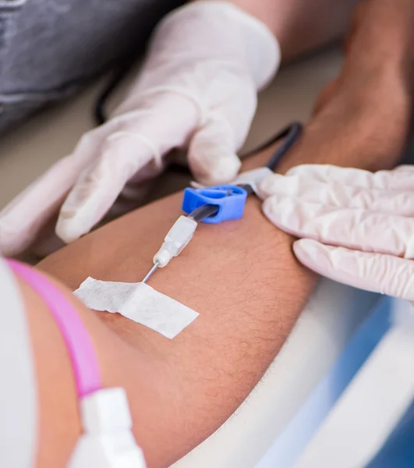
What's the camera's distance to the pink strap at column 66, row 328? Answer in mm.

297 millimetres.

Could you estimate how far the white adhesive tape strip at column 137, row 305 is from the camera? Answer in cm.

35.5 centimetres.

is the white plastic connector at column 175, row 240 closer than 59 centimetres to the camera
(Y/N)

Y.

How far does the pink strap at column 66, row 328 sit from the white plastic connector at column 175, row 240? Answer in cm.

9.8 centimetres.

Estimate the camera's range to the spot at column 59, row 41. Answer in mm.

491 millimetres.

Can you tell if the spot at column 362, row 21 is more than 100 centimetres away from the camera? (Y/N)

N.

